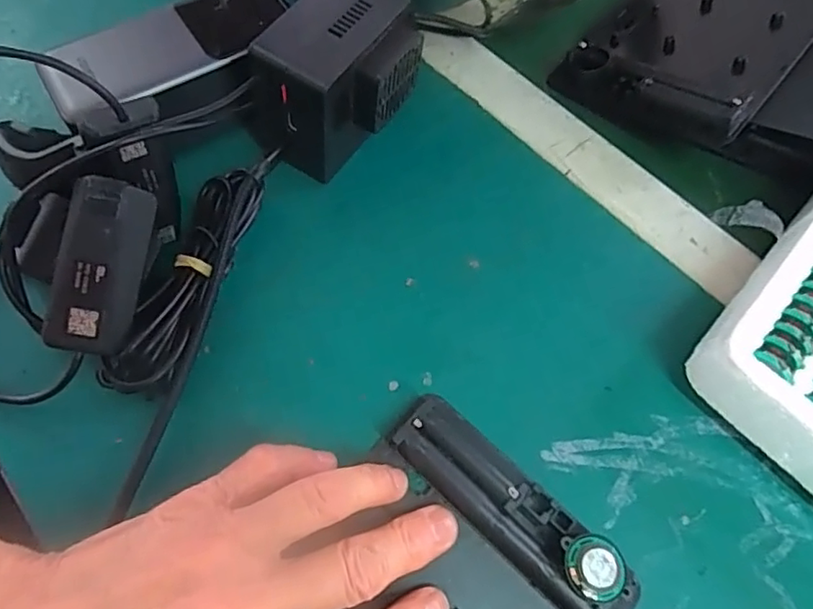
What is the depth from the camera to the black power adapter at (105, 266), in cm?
23.1
